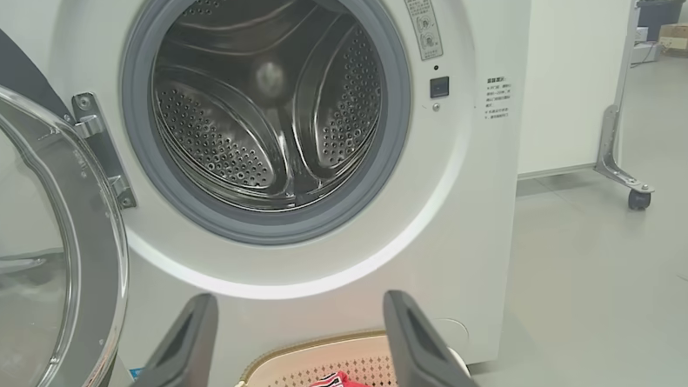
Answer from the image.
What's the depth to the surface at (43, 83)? 0.396 m or so.
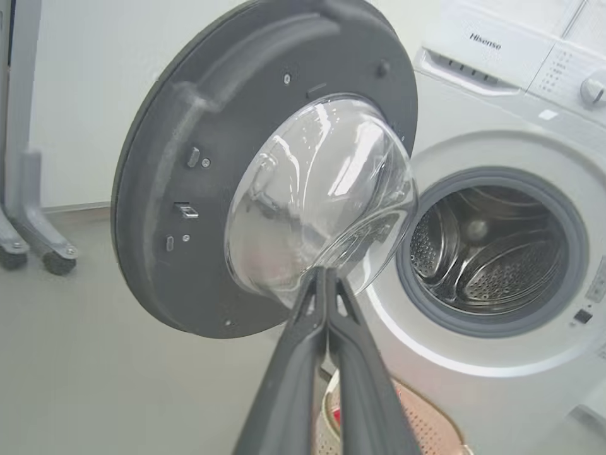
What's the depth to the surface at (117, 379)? 0.508 m or so.
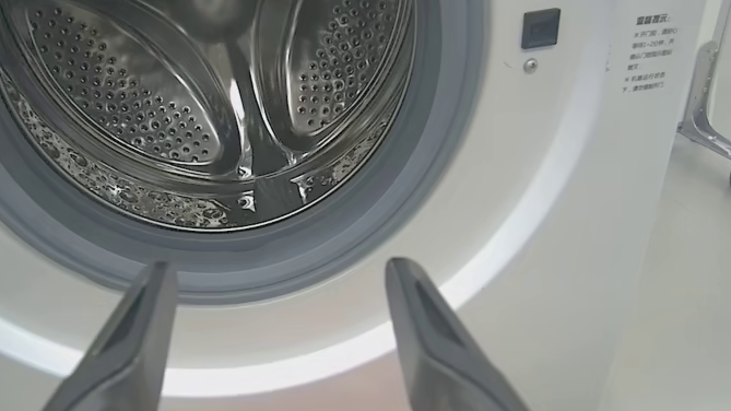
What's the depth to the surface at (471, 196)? 0.389 m or so.
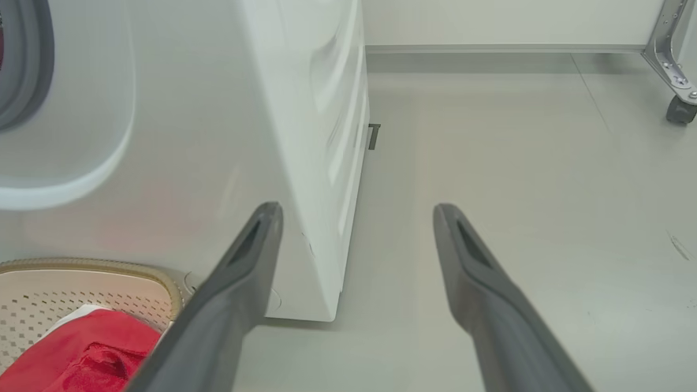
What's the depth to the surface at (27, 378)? 0.405 m or so.
